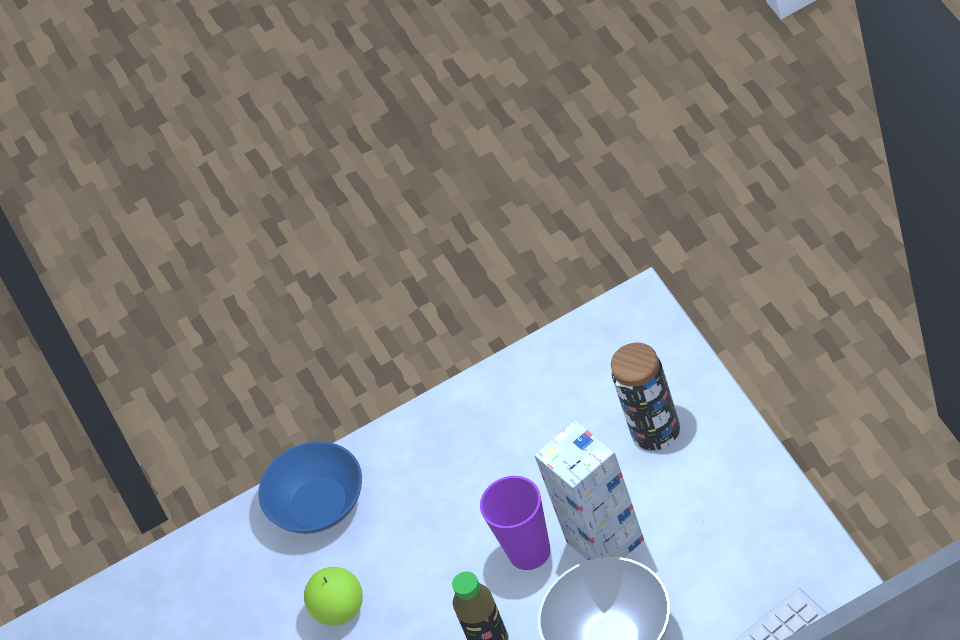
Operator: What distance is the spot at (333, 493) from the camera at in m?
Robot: 4.14 m.
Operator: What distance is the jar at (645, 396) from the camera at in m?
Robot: 3.99 m.
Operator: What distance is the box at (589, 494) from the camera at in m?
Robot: 3.88 m.
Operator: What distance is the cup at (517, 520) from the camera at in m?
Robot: 4.03 m.
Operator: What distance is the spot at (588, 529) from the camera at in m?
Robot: 3.92 m.
